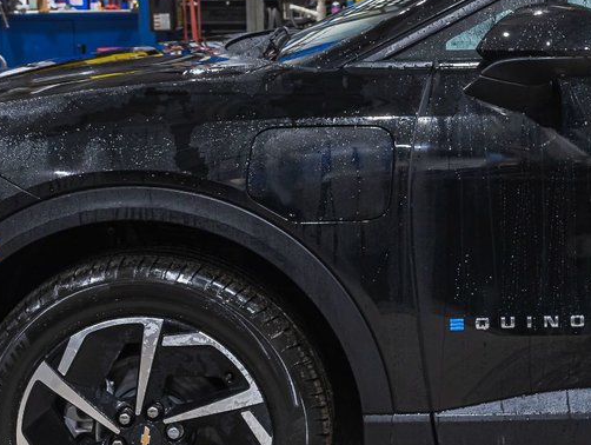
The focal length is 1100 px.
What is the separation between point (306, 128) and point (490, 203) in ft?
1.32

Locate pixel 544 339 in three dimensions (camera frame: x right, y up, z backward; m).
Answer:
(0.50, -0.24, -2.23)

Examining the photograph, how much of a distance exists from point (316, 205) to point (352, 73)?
301 mm

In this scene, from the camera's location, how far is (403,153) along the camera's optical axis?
222 centimetres

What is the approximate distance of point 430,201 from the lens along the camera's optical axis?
2211 mm

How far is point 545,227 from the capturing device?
86.9 inches

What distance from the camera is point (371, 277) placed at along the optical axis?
2227mm

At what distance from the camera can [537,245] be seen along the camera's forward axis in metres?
2.21

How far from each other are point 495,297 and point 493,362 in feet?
0.44

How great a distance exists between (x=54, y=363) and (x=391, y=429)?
2.34 feet

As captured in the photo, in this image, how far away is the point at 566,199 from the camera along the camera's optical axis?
7.21 feet

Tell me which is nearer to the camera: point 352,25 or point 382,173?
point 382,173

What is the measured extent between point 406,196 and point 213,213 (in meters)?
0.39

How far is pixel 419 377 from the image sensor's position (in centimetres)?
226

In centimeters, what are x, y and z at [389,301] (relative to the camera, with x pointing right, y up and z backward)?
(19, -16, -223)

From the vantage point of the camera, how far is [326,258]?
223 cm

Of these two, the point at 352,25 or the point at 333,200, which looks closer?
the point at 333,200

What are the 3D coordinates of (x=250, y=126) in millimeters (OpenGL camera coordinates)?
(-93, 197, -2260)

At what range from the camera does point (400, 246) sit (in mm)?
2215

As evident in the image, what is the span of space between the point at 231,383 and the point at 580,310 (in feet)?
2.42
